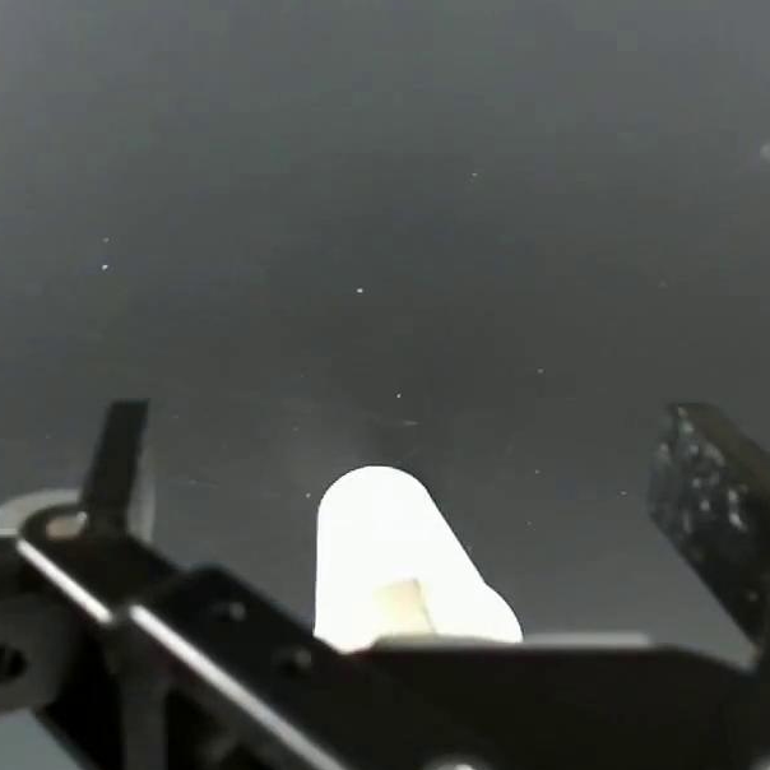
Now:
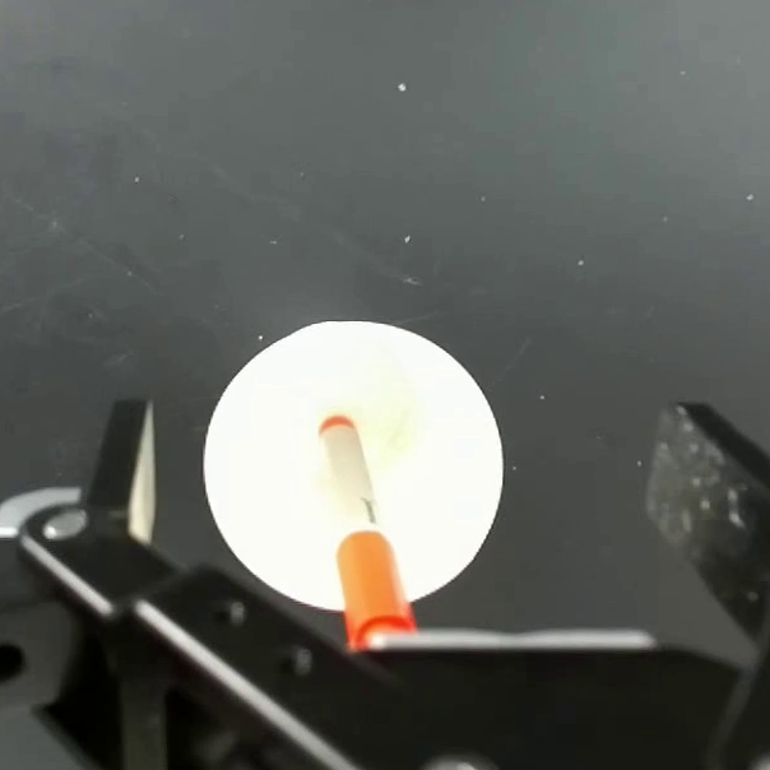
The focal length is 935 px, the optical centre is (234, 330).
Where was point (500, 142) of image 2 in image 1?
[451, 303]
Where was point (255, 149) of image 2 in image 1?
[259, 368]
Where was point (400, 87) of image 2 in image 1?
[359, 288]
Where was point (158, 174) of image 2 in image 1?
[190, 408]
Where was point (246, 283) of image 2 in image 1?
[284, 462]
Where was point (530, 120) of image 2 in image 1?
[471, 280]
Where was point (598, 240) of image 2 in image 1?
[549, 349]
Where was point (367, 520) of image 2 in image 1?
hidden
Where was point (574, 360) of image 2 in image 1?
[554, 437]
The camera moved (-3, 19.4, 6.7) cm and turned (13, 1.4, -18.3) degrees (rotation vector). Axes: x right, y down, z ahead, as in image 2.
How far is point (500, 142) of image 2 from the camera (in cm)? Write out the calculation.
Same point in image 1: (451, 303)
Lens distortion: small
With the camera's turn undone = (451, 303) rotated by (-13, -1.4, 18.3) degrees = (396, 582)
Parallax in y = 582 - 142 = 440 px
Pixels from centre = 582 - 330 = 252 px
Depth = (focal length · move down - pixels from centre · move ahead) / parallax = (935 · 19.4 - 252 · 6.7) / 440 = (18139 - 1688.4) / 440 = 16450.6 / 440 = 37.4 cm
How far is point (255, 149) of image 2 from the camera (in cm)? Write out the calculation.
Same point in image 1: (259, 368)
Lens distortion: small
With the camera's turn undone = (259, 368) rotated by (-13, -1.4, 18.3) degrees = (189, 585)
Parallax in y = 585 - 149 = 436 px
Pixels from centre = 585 - 330 = 255 px
Depth = (focal length · move down - pixels from centre · move ahead) / parallax = (935 · 19.4 - 255 · 6.7) / 436 = (18139 - 1708.5) / 436 = 16430.5 / 436 = 37.7 cm
